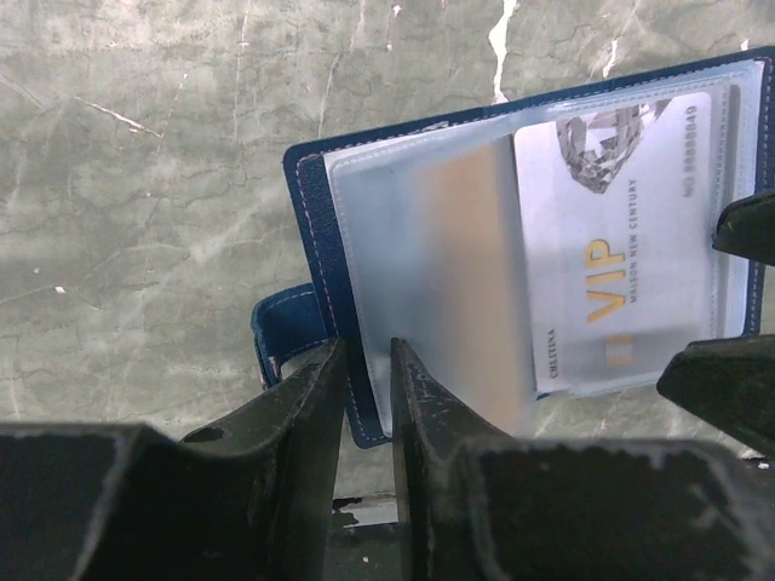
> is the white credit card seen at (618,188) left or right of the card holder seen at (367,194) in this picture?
Right
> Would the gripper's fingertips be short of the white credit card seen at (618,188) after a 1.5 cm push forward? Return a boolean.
True
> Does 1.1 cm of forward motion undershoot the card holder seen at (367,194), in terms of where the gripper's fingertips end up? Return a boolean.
True
